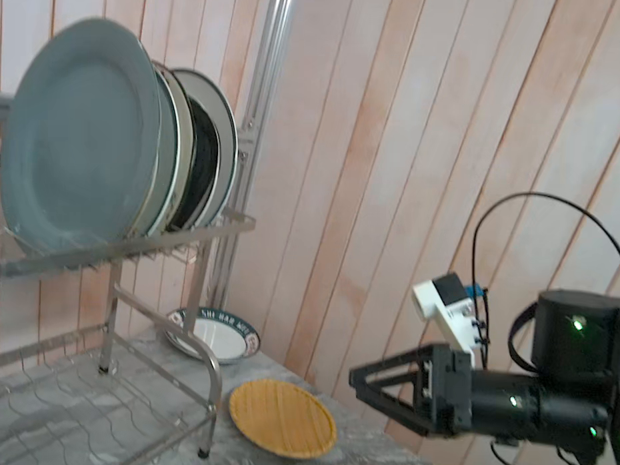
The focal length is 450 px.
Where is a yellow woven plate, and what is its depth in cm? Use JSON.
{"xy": [281, 418], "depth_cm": 73.1}
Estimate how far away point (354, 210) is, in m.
0.85
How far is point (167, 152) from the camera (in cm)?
39.6
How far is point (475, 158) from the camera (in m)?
0.72
